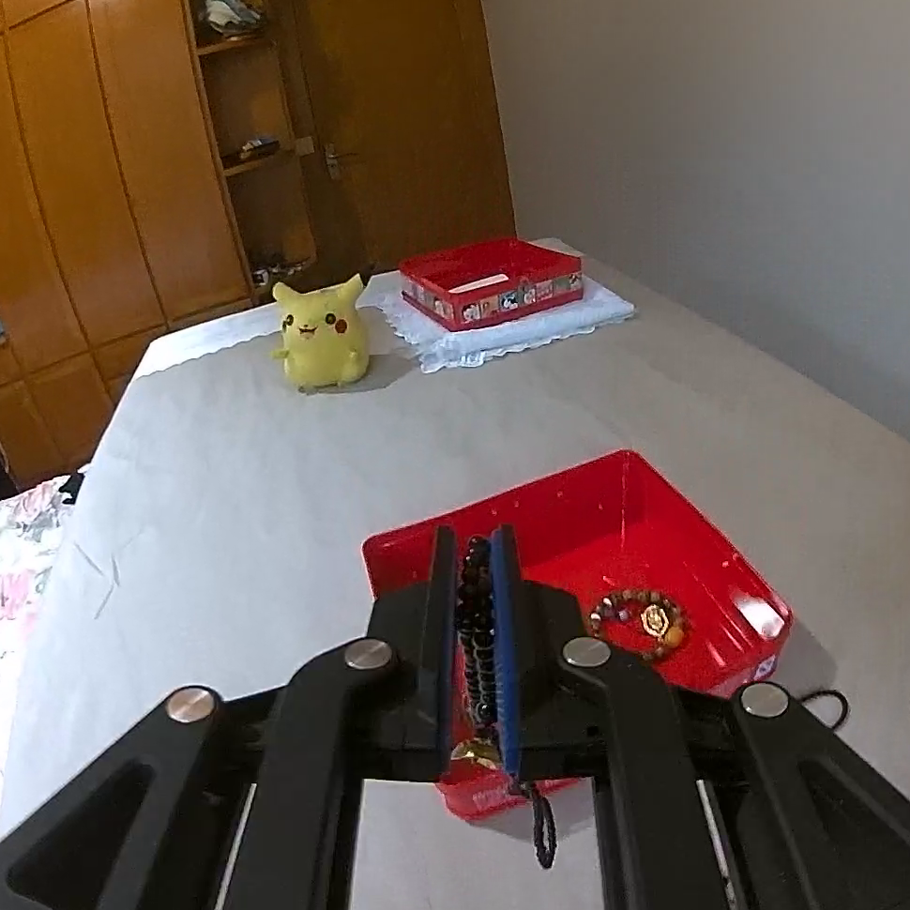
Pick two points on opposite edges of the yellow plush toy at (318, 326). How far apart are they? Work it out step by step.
True size: about 13.6 cm
Edge pixels: (316, 291), (323, 386)
Size in pixels = sqrt((323 - 316)^2 + (386 - 291)^2) = 95 px
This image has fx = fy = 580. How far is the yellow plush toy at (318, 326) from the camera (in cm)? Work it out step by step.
Depth = focal length * true size / size in pixels = 580 * 13.6 / 95 = 83.0 cm
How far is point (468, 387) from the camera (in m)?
0.768
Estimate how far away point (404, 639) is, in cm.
8.4
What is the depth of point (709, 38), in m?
1.184
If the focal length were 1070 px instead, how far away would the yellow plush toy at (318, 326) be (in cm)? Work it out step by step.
Depth = focal length * true size / size in pixels = 1070 * 13.6 / 95 = 153.2 cm
